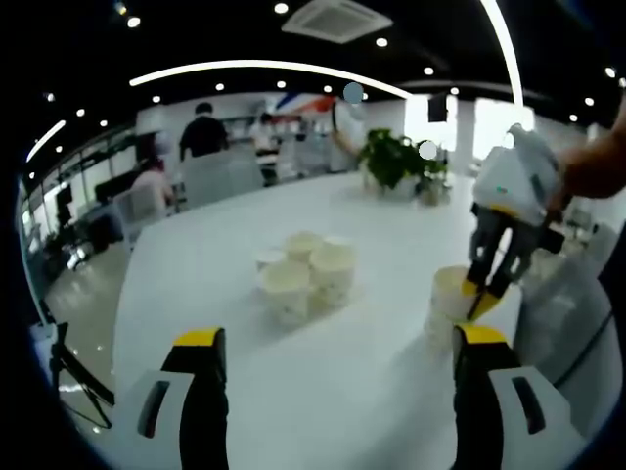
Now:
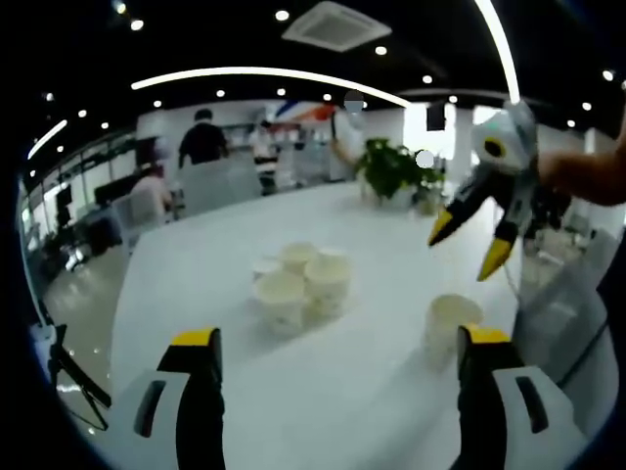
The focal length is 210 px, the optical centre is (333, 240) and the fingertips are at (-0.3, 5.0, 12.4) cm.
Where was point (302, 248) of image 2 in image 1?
[306, 237]
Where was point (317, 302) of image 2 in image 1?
[322, 290]
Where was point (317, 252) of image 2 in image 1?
[321, 241]
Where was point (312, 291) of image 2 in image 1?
[317, 279]
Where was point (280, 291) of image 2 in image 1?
[285, 280]
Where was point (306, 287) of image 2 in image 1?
[311, 275]
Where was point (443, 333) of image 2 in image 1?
[449, 320]
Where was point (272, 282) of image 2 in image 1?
[277, 271]
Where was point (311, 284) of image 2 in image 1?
[316, 272]
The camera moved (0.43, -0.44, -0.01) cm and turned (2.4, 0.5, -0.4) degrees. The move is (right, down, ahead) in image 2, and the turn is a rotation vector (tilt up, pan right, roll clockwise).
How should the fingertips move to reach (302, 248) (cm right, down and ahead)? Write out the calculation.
Match in image 1: (306, 237)
Lens distortion: small
Without the rotation = (306, 237) rotated by (-2.4, -0.5, 0.4) degrees = (304, 246)
Parallax in x = 304 - 302 = 2 px, too small to triangulate
Depth by eye ~ 38.4 cm
Right of the camera = (x - centre x) * depth / focal length = (302 - 333) * 38.4 / 210 = -5.7 cm
Down from the camera = (y - centre y) * depth / focal length = (248 - 240) * 38.4 / 210 = 1.5 cm
Offset = (right, down, depth) - fingertips = (-5.7, 1.5, 38.4) - (-0.3, 5.0, 12.4) = (-5.4, -3.5, 26.0) cm
Between the fingers? no
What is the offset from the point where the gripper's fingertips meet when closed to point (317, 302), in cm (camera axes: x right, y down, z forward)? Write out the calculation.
Match in image 1: (322, 290)
Lens distortion: small
Without the rotation = (322, 290) rotated by (-2.4, -0.5, 0.4) degrees = (320, 299)
Parallax in x = 320 - 317 = 3 px, too small to triangulate
Depth by eye ~ 31.6 cm
Right of the camera ~ -2.5 cm
Down from the camera ~ 9.5 cm
Offset = (right, down, depth) - fingertips = (-2.5, 9.5, 31.6) - (-0.3, 5.0, 12.4) = (-2.2, 4.5, 19.2) cm
Between the fingers? no
